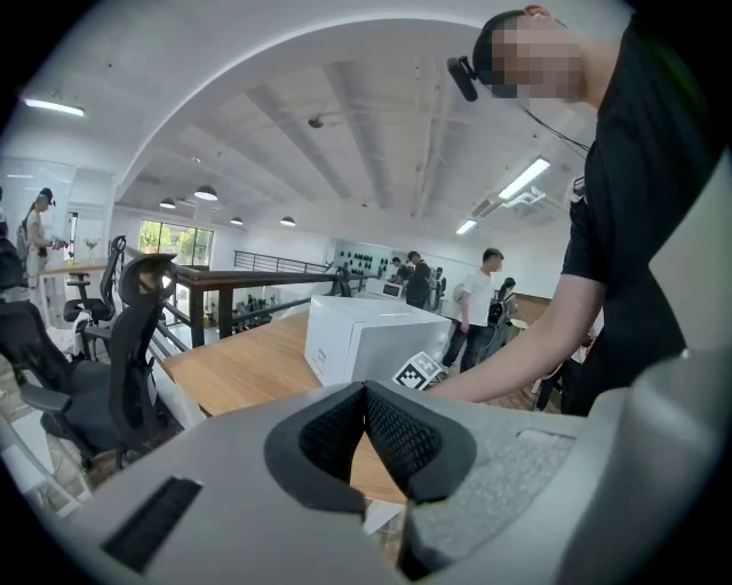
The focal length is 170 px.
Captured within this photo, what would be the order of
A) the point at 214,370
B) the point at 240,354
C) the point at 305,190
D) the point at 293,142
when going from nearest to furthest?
the point at 214,370 < the point at 240,354 < the point at 293,142 < the point at 305,190

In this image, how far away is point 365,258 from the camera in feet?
19.17

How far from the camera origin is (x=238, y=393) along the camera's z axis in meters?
0.38

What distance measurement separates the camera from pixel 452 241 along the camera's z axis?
16.551ft

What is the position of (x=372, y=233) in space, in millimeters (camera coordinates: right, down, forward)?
(230, -2054, 5579)

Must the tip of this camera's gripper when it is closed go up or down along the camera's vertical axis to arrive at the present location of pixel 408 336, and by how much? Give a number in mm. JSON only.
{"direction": "down", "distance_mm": 68}

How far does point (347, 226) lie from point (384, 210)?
4.555 feet

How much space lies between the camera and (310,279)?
59.49 inches

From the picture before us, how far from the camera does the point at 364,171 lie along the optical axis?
3935 millimetres

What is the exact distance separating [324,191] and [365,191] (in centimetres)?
151.2

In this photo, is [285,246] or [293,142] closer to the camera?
[293,142]

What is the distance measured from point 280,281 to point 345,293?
0.85 m

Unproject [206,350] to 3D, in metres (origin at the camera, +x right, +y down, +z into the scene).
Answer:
(-0.603, 0.209, 0.507)

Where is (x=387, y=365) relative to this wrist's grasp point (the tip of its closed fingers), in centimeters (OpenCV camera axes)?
(5.3, 14.1, 35.2)

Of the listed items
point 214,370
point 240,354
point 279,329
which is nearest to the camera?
point 214,370

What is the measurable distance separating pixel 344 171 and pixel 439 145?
271.4cm

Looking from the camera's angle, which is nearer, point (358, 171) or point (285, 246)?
point (358, 171)

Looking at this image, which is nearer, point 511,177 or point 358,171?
point 511,177

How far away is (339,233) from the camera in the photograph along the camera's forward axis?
5.75 metres

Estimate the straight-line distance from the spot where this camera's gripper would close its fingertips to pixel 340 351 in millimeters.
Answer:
342

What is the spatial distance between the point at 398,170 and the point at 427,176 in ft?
2.42

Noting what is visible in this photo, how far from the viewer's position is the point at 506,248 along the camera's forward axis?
4141 millimetres

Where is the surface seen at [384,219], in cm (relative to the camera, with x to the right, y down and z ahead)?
(64.8, -251.3, 548.6)

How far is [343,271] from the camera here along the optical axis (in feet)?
6.27

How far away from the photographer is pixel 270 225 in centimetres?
602.8

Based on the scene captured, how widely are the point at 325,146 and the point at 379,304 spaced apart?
421.3 cm

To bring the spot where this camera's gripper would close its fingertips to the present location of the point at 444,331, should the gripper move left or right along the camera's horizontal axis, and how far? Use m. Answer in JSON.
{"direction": "right", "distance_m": 0.302}
